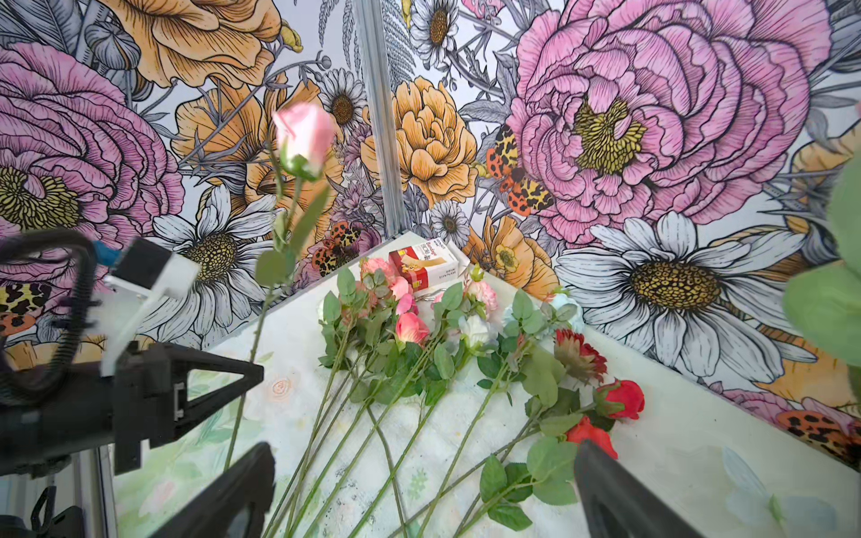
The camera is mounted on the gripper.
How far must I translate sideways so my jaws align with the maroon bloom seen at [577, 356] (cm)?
Right 23.0cm
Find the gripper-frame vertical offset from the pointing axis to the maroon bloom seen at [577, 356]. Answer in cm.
Down 20.8cm
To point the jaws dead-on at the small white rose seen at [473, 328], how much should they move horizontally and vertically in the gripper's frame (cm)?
Right 8.2cm; down 20.5cm
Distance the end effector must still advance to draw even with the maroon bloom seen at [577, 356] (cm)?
29.7cm
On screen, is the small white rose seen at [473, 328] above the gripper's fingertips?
Yes
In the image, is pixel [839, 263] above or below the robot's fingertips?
Above
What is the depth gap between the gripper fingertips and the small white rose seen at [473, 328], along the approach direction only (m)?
0.359m
